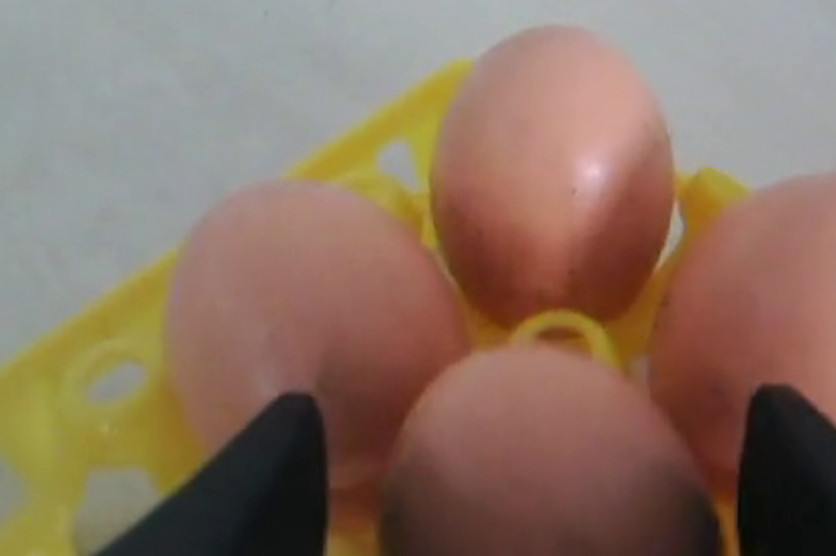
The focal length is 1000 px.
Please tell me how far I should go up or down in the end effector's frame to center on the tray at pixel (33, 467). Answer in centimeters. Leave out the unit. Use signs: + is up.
-2.5
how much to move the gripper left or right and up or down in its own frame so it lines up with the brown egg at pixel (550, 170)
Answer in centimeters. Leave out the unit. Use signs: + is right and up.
0.3, 2.1
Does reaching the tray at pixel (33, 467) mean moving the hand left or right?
left
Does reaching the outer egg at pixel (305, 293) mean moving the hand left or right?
left
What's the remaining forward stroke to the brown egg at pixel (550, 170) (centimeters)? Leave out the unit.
4.5
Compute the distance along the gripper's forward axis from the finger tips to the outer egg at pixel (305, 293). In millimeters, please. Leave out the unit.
22
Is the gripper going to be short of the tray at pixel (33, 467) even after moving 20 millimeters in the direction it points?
yes
